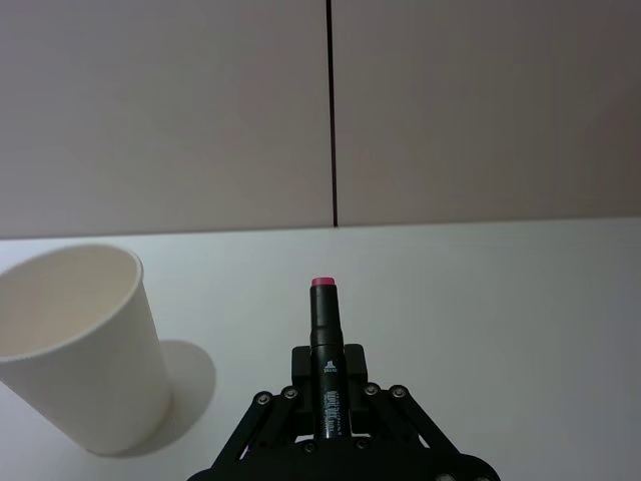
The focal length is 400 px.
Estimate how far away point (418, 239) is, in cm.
37.2
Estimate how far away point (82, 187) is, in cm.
43.3
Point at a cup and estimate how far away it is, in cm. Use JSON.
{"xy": [81, 356], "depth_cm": 18.9}
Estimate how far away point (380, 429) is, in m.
0.129
